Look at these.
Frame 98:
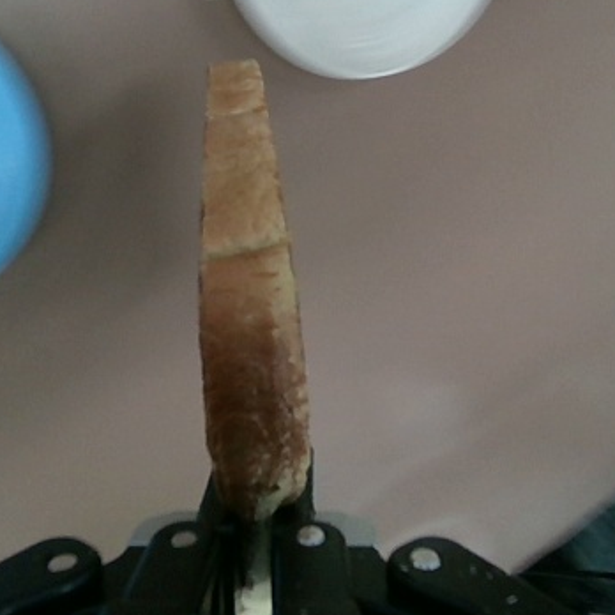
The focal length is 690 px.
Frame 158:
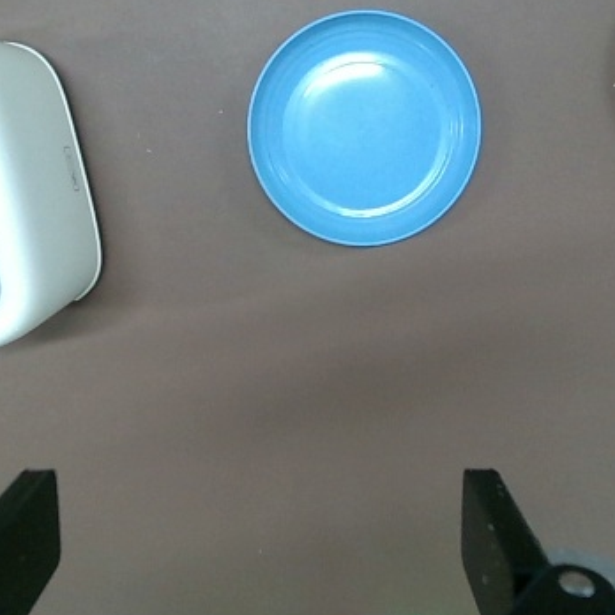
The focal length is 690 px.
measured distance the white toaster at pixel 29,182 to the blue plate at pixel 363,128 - 27.8 cm
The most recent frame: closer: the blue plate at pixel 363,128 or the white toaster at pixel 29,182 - the white toaster
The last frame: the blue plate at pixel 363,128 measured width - 20.0 cm
